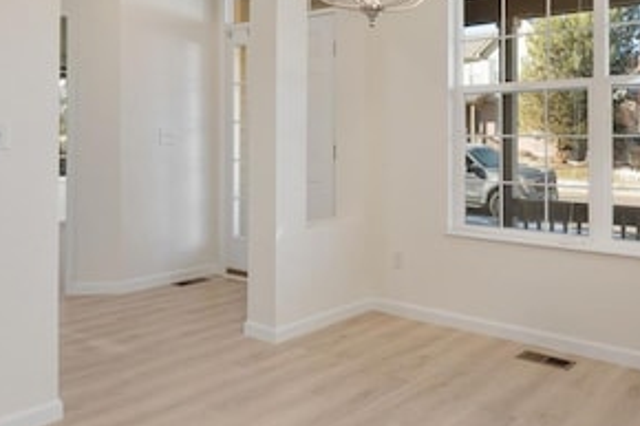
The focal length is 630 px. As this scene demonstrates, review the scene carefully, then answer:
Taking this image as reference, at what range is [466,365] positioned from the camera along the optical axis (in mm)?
3563

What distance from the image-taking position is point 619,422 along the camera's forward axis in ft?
9.25

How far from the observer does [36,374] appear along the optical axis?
3.00 metres

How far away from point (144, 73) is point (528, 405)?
3925 millimetres

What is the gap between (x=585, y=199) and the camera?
364 centimetres

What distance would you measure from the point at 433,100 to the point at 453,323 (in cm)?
150

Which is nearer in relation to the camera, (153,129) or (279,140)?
(279,140)

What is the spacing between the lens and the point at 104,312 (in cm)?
482

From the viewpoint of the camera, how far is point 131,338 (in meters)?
4.19

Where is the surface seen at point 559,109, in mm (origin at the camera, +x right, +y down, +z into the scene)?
(1481, -641, 3708)

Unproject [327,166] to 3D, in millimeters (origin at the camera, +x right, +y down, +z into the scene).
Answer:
(77, -372, 4855)

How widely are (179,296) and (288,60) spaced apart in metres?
2.23

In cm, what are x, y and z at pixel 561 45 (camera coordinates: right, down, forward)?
(149, -103, 364)

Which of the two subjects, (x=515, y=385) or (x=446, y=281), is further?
(x=446, y=281)

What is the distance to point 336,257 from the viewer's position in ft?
14.6

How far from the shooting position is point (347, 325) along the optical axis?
4.36 m

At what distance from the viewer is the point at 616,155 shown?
3.49m

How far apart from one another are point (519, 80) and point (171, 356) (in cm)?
269

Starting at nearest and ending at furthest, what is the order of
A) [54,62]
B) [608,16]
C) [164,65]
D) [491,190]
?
[54,62] → [608,16] → [491,190] → [164,65]

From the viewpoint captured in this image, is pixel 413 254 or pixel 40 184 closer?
pixel 40 184

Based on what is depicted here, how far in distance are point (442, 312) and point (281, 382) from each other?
1386 mm

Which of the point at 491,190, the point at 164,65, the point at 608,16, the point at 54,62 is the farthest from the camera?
the point at 164,65

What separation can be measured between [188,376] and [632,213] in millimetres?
2596
